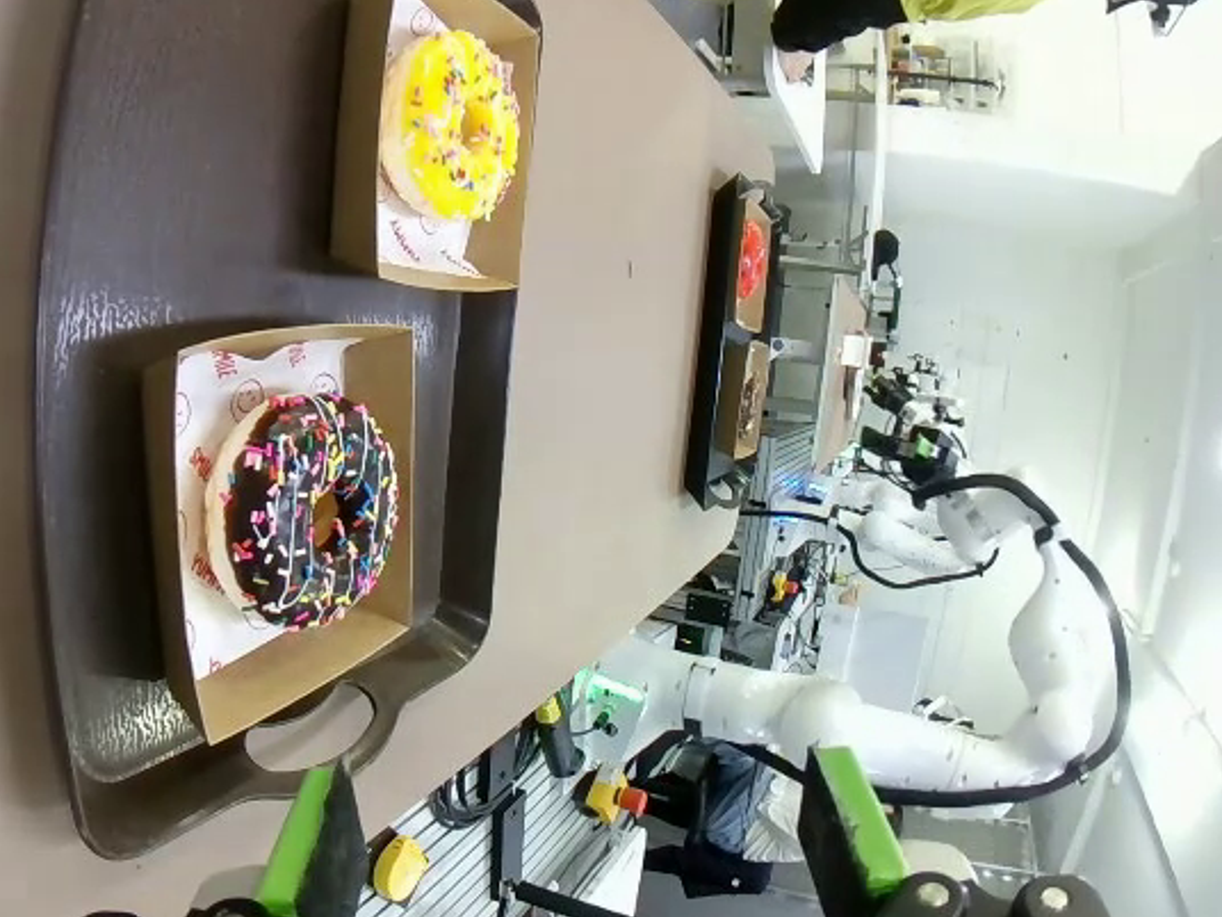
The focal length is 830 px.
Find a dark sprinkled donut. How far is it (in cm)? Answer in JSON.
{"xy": [302, 509], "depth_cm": 29.5}
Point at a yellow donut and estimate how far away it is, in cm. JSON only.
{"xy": [452, 126], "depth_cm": 33.7}
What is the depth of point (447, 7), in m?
0.343
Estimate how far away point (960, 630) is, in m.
4.090
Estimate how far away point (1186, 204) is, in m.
3.494
